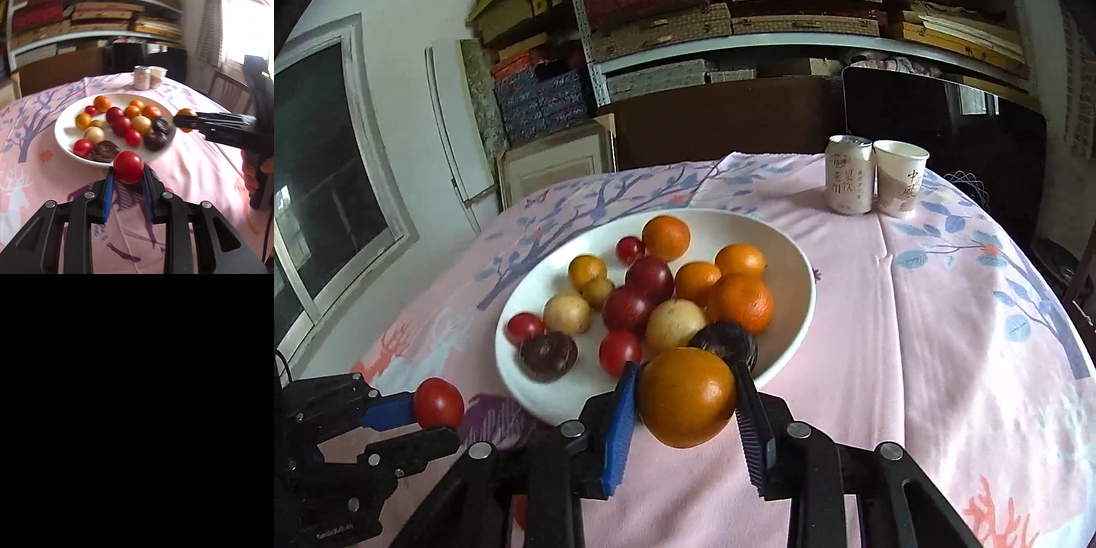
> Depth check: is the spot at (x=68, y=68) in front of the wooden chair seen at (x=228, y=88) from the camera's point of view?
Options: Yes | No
No
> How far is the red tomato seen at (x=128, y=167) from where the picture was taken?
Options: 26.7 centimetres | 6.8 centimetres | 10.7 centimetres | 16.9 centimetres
10.7 centimetres
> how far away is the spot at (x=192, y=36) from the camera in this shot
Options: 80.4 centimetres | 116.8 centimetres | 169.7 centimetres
116.8 centimetres
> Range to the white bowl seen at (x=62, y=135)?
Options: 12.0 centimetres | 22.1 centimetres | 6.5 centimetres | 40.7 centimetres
22.1 centimetres
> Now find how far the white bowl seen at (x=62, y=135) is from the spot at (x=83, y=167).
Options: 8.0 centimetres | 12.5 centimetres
8.0 centimetres
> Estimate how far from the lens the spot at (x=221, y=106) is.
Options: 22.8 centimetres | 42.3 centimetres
42.3 centimetres
